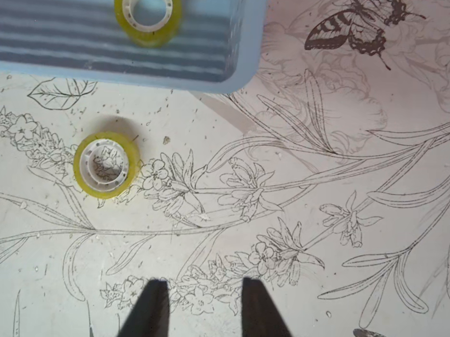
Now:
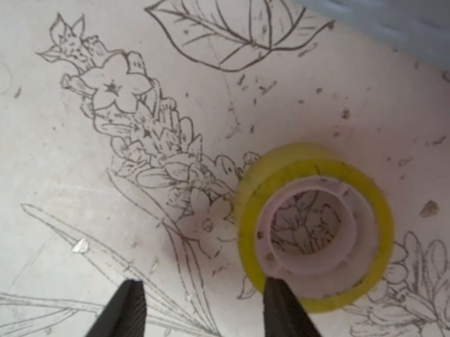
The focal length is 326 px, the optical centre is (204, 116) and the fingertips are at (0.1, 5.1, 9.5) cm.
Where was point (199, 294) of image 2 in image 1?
[80, 211]
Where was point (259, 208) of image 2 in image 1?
[78, 162]
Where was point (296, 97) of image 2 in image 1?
[95, 111]
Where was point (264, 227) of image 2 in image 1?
[87, 170]
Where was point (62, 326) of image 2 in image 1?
[22, 247]
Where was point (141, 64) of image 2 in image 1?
[31, 117]
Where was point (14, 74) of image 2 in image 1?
out of view
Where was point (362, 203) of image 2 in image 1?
[117, 145]
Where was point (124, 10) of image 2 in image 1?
[19, 98]
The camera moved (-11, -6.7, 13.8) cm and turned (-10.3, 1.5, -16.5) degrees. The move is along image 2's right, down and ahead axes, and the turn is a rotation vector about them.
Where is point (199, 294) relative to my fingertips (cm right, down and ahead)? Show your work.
In image 1: (80, 211)
Lens distortion: small
With the camera's turn undone = (80, 211) rotated by (10.3, -1.5, 16.5) degrees = (60, 112)
Shift in y = 112 - 294 = -182 px
Pixels from centre = 112 - 116 = -4 px
Depth = (focal length × move down - pixels from centre × move ahead) / shift = (326 × (-6.7) - (-4) × 13.8) / (-182) = (-2184.2 - (-55.2)) / (-182) = -2129 / (-182) = 11.7 cm
Right of the camera ≈ -0.2 cm
Down from the camera ≈ 6.1 cm
From the fingertips = (right, down, depth) - fingertips = (-0.2, 6.1, 11.7) - (0.1, 5.1, 9.5) = (-0.3, 1.0, 2.2) cm
If I closed now, would that point be between the fingertips? maybe
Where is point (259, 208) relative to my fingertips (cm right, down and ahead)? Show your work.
In image 1: (78, 162)
Lens distortion: small
With the camera's turn undone = (78, 162) rotated by (10.3, -1.5, 16.5) degrees = (69, 65)
Shift in x = 69 - 259 = -190 px
Pixels from centre = 69 - 204 = -135 px
Depth = (focal length × move right - pixels from centre × move ahead) / shift = (326 × (-11) - (-135) × 13.8) / (-190) = (-3586 - (-1863)) / (-190) = -1723 / (-190) = 9.1 cm
Right of the camera ≈ 1.5 cm
Down from the camera ≈ 2.4 cm
From the fingertips = (right, down, depth) - fingertips = (1.5, 2.4, 9.1) - (0.1, 5.1, 9.5) = (1.4, -2.7, -0.4) cm
If I closed now, would that point be between the fingertips? no
